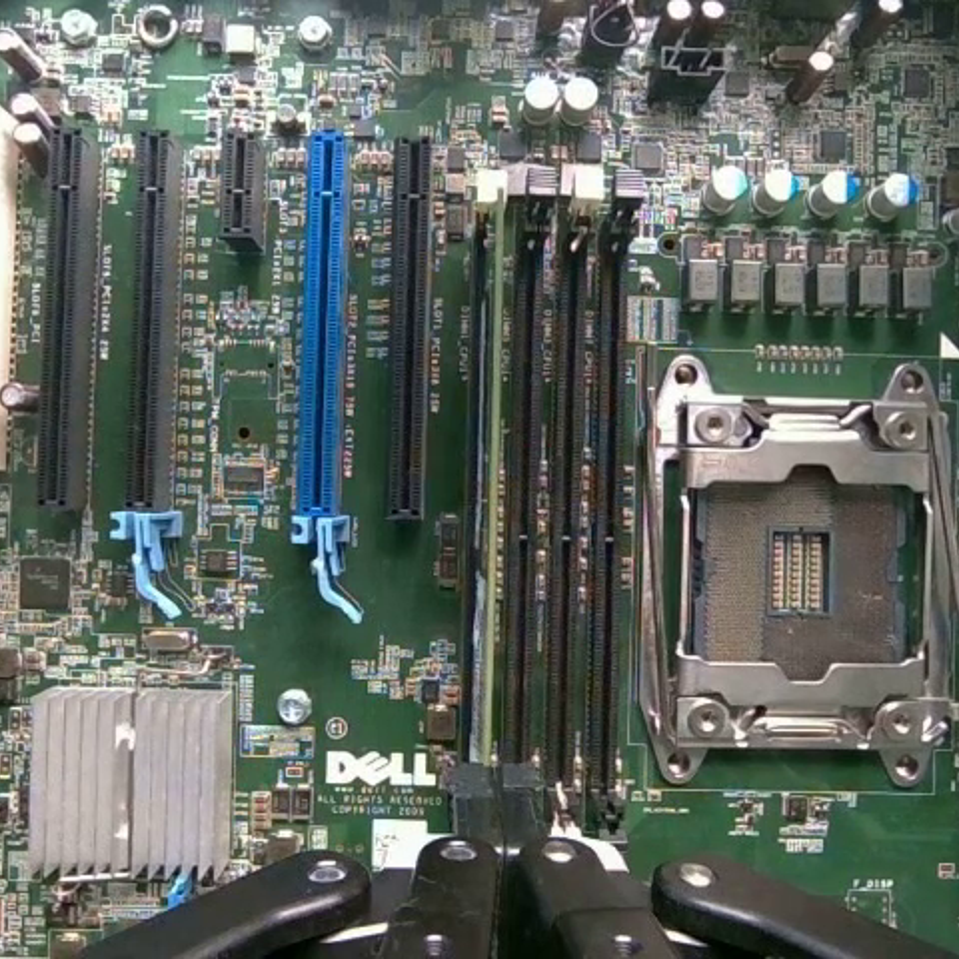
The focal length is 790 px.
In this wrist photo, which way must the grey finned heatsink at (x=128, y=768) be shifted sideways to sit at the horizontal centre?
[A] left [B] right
B
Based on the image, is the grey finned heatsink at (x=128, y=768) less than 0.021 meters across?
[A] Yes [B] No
B
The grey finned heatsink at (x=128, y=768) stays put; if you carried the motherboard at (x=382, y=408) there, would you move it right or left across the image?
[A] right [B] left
B
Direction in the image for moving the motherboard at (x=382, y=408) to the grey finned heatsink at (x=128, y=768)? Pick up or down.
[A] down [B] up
A
